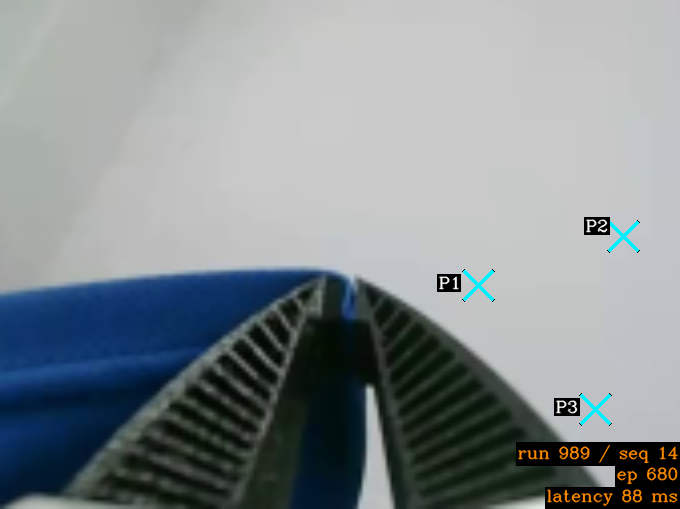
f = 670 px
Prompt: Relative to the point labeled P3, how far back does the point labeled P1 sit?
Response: 85 millimeters

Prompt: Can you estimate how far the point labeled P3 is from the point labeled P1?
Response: 143 millimeters

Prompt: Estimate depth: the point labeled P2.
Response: 533 millimeters

